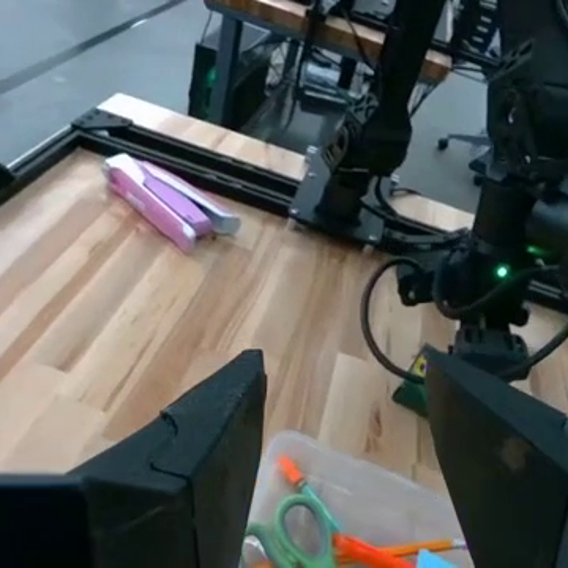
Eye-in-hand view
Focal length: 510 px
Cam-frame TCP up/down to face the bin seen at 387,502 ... Down
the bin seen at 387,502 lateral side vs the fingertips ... Right
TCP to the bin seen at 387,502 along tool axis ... 24.3 centimetres
